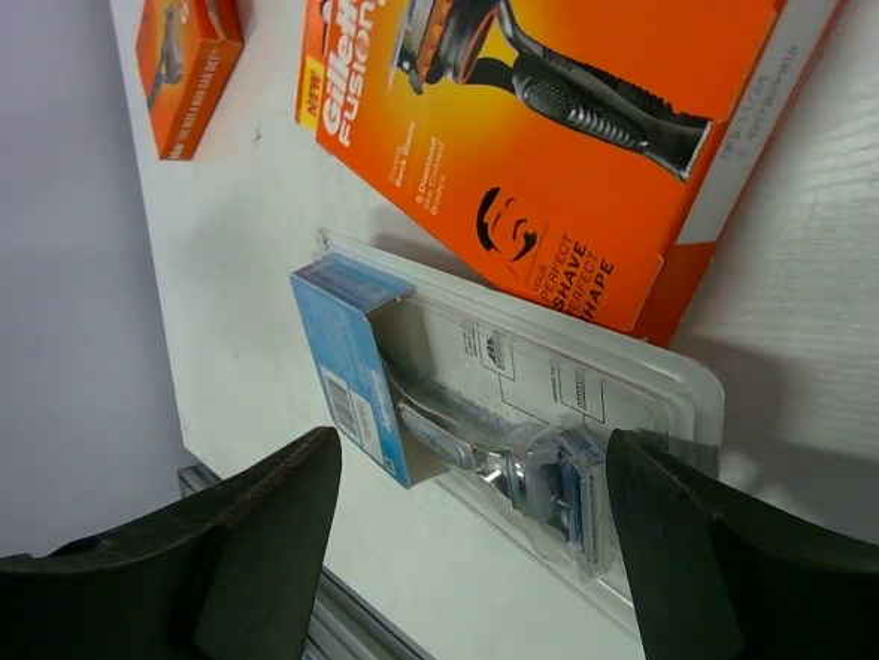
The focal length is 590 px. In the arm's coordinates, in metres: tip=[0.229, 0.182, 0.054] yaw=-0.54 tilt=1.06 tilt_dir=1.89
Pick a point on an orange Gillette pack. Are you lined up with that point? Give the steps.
Orange Gillette pack: pixel (190, 38)
Spot straight below the gripper: (553, 405)
Gap right in the image: about -0.323 m
Gap up in the image: about 0.155 m
Image right, in the arm's axes = (cos(yaw), sin(yaw)) = (cos(-0.54), sin(-0.54)) = (0.858, -0.514)
Image up, in the arm's axes = (-sin(yaw), cos(yaw)) = (0.514, 0.858)
Move = gap right * image right + gap up * image up = -0.323 * (0.858, -0.514) + 0.155 * (0.514, 0.858) = (-0.197, 0.299) m
Target = tip + move = (0.229, 0.182) + (-0.197, 0.299) = (0.032, 0.481) m
Distance to move = sqrt((-0.197)^2 + 0.299^2) = 0.358 m
Lined up (within 0.02 m)? 0.358 >= 0.02, so no
